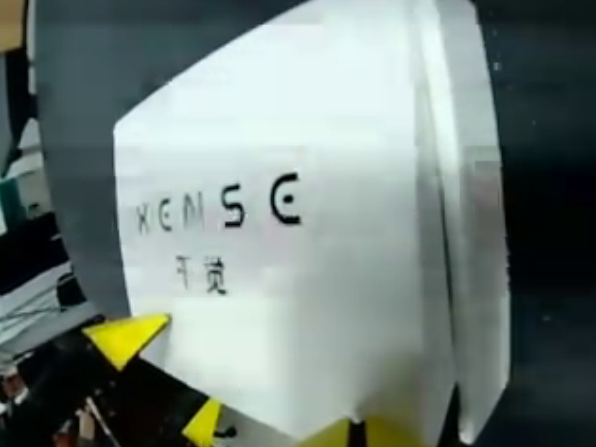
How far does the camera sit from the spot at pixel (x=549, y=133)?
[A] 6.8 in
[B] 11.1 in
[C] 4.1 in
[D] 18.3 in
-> C
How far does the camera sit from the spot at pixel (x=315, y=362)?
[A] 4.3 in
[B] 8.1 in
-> A
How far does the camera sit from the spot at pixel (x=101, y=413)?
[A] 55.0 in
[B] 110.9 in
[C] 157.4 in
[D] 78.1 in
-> A
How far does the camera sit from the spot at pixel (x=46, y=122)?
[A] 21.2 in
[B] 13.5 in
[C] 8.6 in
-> A
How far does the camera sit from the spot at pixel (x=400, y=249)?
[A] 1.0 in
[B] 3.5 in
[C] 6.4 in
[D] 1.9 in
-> B
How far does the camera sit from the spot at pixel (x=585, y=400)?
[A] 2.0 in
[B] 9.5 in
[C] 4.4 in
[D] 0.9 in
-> C
